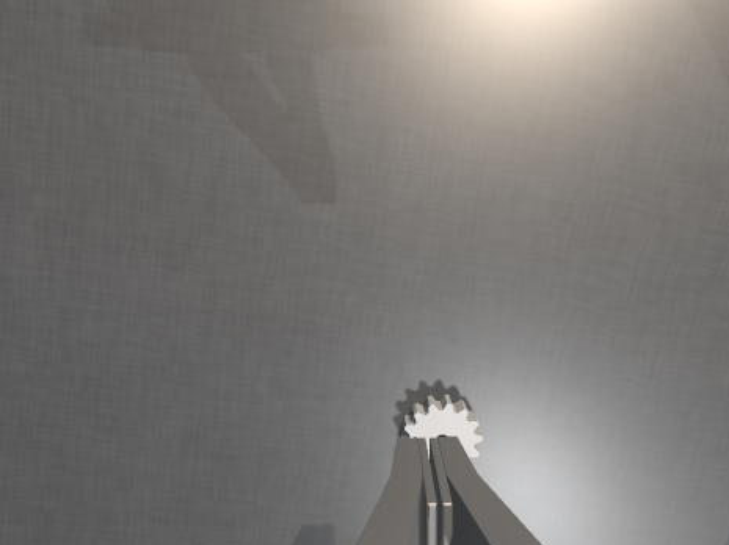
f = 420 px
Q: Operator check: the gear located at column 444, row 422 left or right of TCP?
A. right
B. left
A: A
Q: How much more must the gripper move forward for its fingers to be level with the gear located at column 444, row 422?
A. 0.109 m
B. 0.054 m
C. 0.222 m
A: A
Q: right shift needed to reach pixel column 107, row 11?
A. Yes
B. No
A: B
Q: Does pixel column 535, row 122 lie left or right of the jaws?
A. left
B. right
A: B
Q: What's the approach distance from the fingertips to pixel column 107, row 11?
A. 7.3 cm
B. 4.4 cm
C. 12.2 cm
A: C
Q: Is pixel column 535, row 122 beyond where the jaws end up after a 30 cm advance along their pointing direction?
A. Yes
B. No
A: B
